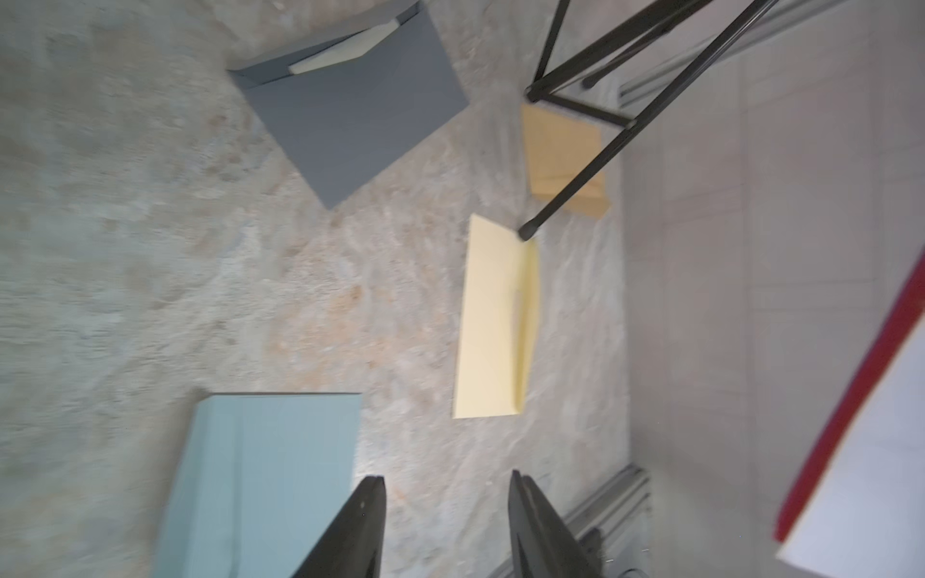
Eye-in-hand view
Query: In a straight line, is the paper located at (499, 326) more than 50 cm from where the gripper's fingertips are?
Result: No
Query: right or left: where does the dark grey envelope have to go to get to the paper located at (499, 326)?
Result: right
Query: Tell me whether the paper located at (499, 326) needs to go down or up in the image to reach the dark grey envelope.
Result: up
